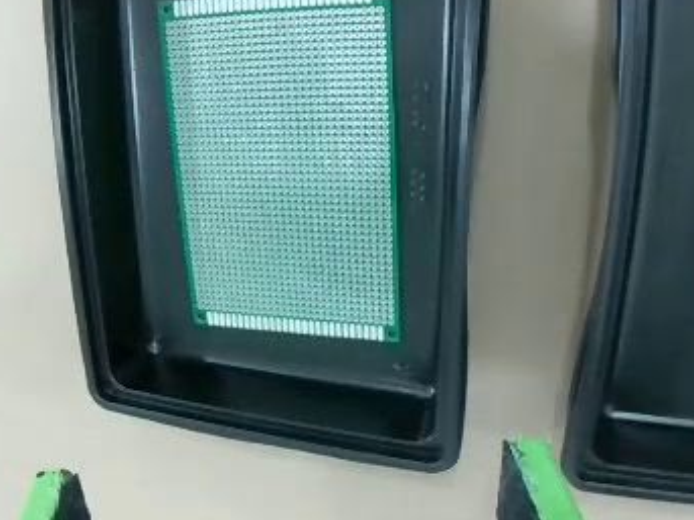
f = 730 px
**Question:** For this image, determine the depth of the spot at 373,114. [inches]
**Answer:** 9.0 inches.

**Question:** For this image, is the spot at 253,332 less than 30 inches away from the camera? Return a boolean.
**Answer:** True

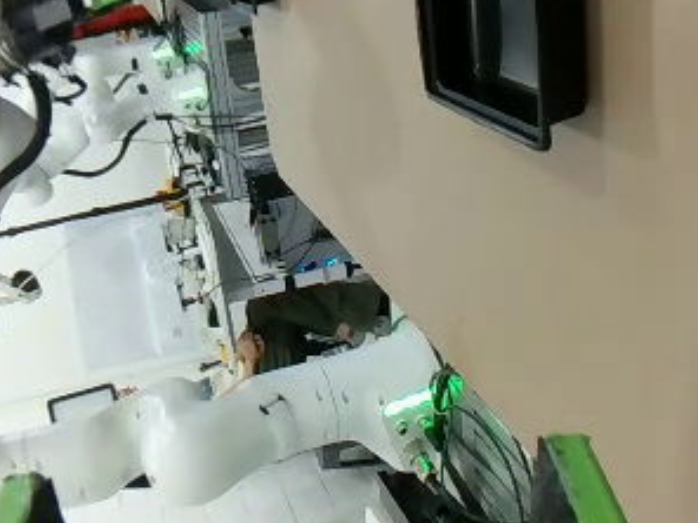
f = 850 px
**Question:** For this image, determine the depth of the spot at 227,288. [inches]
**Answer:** 108.1 inches.

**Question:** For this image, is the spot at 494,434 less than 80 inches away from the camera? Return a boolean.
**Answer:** True

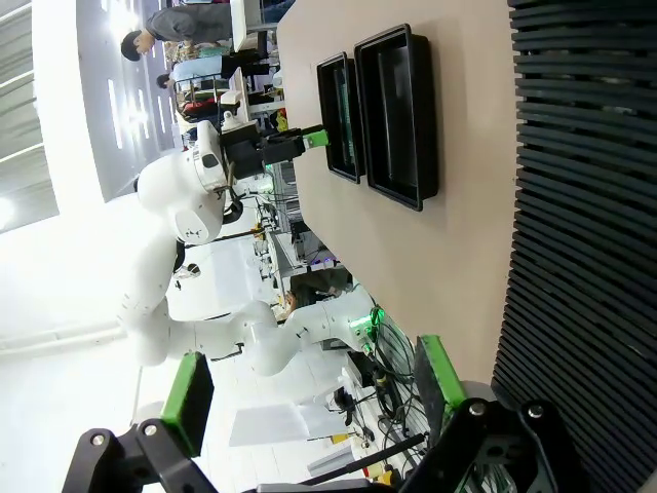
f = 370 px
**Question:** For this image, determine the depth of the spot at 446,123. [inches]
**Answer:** 13.3 inches.

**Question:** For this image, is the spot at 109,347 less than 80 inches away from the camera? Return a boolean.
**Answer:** False

